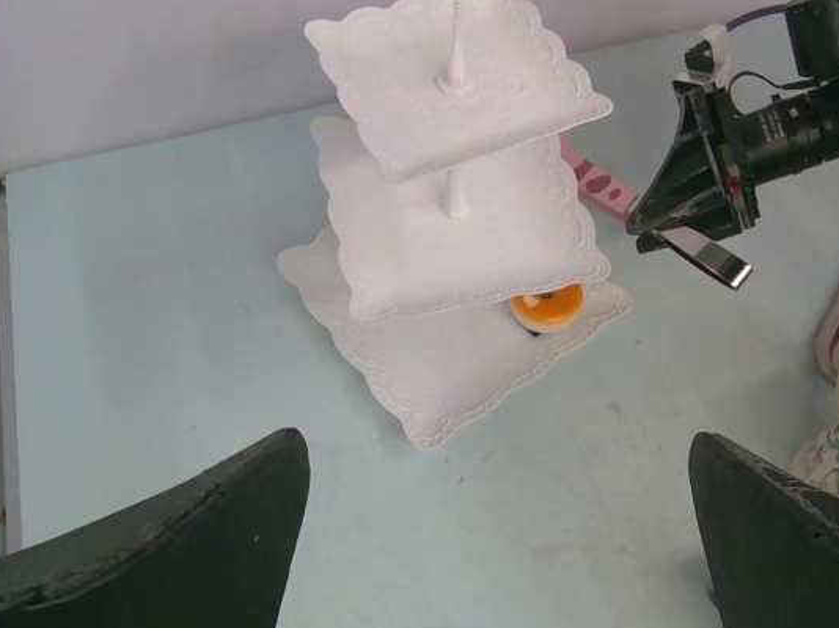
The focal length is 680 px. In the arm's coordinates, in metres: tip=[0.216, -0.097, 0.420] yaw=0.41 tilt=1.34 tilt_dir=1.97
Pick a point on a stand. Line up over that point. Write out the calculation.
Stand: pixel (461, 222)
Going straight down, the gripper lands at: (479, 623)
Error right in the image ≈ -0.017 m
Error up in the image ≈ 0.279 m
Image right, in the arm's axes = (cos(yaw), sin(yaw)) = (cos(0.41), sin(0.41)) = (0.917, 0.399)
Image up, in the arm's axes = (-sin(yaw), cos(yaw)) = (-0.399, 0.917)
Move = error right * image right + error up * image up = -0.017 * (0.917, 0.399) + 0.279 * (-0.399, 0.917) = (-0.127, 0.249) m
Target = tip + move = (0.216, -0.097) + (-0.127, 0.249) = (0.089, 0.152) m
Length of the move = sqrt((-0.127)^2 + 0.249^2) = 0.280 m
Already lined up (within 0.02 m)? 0.280 >= 0.02, so no
